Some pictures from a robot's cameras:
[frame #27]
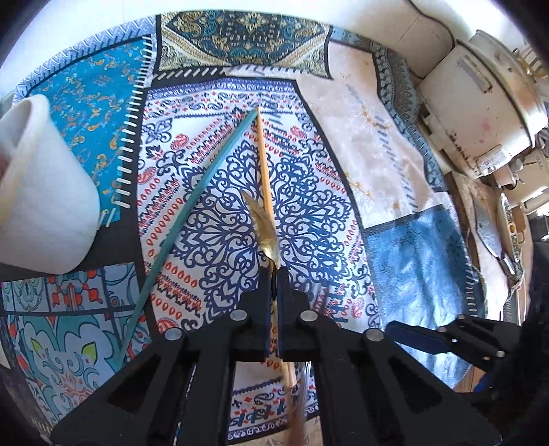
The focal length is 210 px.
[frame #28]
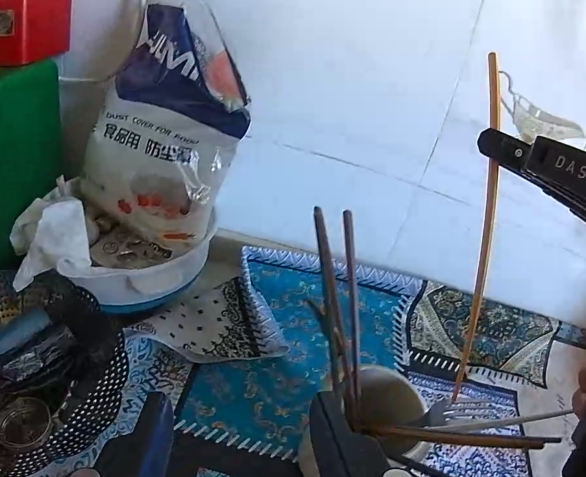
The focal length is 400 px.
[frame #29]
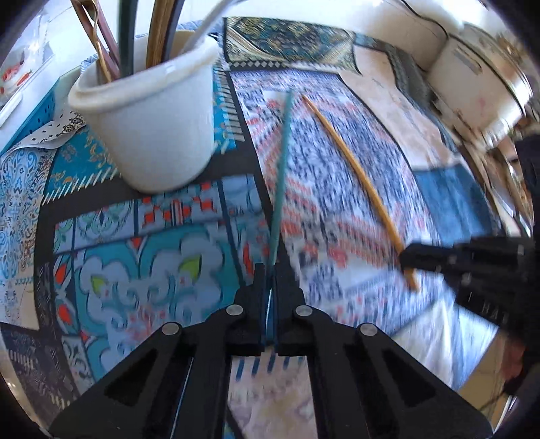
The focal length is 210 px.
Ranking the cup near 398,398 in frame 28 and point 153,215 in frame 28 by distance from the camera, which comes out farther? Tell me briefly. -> Point 153,215 in frame 28.
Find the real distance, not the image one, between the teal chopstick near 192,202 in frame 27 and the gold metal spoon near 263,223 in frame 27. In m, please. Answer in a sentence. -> They're about 0.053m apart.
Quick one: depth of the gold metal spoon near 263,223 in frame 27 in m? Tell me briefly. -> Maybe 0.134m.
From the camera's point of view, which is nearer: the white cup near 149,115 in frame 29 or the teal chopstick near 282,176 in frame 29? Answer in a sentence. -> I'd say the white cup.
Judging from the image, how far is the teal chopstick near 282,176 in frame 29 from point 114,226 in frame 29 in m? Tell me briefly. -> Around 0.139m.
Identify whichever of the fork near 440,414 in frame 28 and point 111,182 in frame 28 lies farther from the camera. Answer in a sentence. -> Point 111,182 in frame 28, it's more distant.
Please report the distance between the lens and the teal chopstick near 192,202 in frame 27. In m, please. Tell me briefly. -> Depth: 0.140m.
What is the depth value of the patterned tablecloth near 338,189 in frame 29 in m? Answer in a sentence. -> It's roughly 0.167m from the lens.
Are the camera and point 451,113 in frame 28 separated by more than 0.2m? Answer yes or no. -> Yes.
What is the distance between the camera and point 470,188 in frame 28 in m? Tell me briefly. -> Depth: 0.430m.
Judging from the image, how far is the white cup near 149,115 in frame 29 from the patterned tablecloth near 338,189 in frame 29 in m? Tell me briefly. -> Somewhere around 0.147m.
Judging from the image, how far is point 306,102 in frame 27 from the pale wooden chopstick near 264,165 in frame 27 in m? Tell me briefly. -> Around 0.111m.
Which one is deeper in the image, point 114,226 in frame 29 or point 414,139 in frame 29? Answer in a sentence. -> Point 414,139 in frame 29 lies farther out.
